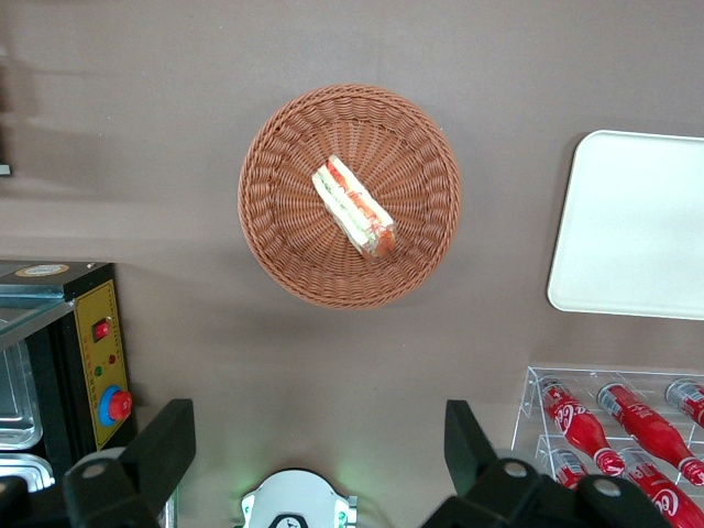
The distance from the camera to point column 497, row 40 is 56.1 cm.
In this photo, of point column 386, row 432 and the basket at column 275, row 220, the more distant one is point column 386, row 432.
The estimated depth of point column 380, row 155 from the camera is 58.9 cm.
